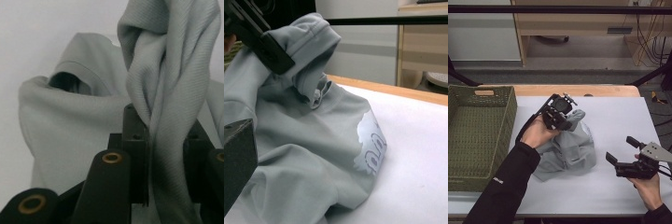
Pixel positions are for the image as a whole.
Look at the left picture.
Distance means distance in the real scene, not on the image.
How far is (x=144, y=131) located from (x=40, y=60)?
0.736 ft

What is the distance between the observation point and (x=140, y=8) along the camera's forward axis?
8.5 centimetres

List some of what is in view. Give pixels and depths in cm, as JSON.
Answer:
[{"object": "garment", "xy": [168, 102], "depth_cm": 8.4}]

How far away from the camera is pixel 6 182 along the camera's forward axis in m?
0.252

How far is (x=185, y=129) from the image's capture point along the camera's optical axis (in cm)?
8.2

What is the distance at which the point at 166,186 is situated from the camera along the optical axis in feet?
0.280

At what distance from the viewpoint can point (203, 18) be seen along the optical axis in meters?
0.076

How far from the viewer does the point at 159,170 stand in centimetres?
8.7

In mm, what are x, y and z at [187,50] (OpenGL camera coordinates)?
(27, 22, -79)

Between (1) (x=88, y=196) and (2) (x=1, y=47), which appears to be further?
(2) (x=1, y=47)

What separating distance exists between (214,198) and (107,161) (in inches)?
1.27

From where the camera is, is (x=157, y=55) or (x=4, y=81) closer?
(x=157, y=55)

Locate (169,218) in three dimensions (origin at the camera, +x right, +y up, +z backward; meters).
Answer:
(0.022, -0.040, -0.087)

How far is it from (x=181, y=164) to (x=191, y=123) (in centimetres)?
1.5

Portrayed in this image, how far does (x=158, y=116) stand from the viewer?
0.293ft

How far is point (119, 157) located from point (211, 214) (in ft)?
0.105

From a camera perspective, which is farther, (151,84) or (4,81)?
(4,81)

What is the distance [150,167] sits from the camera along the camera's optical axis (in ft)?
0.294
